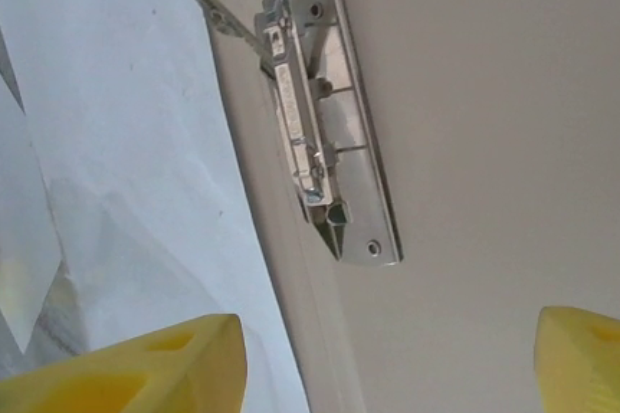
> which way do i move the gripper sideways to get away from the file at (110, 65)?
right
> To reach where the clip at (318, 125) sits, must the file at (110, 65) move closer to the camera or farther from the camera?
closer
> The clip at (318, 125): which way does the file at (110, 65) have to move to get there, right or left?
right
